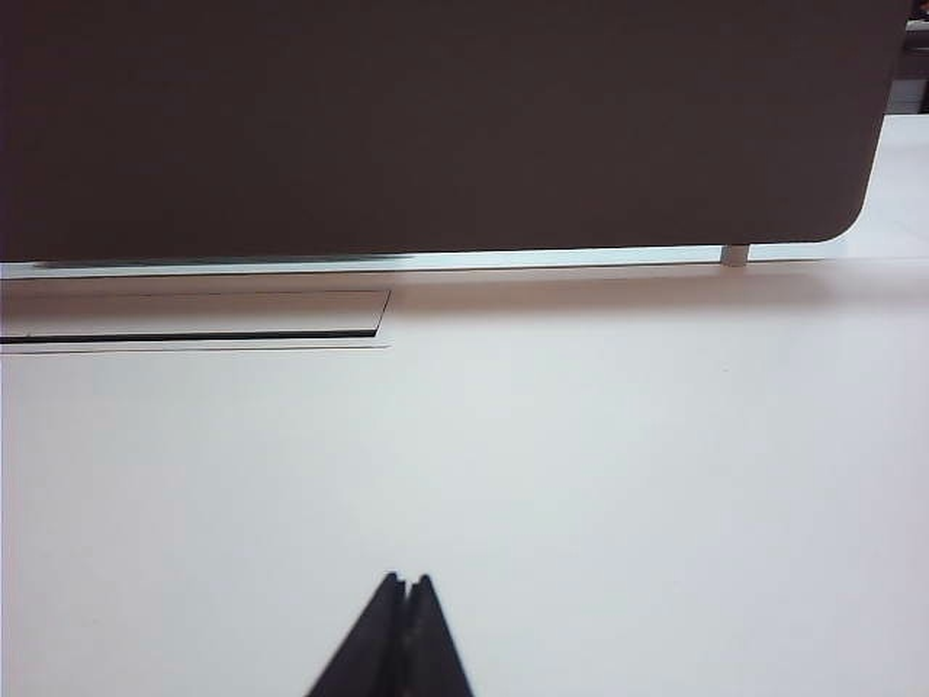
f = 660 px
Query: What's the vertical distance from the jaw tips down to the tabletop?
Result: Approximately 156 millimetres.
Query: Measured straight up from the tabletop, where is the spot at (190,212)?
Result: Approximately 69 millimetres.
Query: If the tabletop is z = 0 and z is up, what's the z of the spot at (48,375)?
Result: Approximately 0 millimetres.
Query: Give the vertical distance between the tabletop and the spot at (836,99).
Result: Approximately 151 millimetres.
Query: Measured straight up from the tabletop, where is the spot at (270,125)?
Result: Approximately 144 millimetres.
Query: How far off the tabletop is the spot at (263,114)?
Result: Approximately 153 millimetres.
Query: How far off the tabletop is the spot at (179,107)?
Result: Approximately 160 millimetres.
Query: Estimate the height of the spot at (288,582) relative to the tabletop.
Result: Approximately 0 millimetres.
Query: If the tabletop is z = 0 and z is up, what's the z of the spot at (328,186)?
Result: Approximately 90 millimetres.
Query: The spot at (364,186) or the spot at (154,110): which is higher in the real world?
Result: The spot at (154,110).
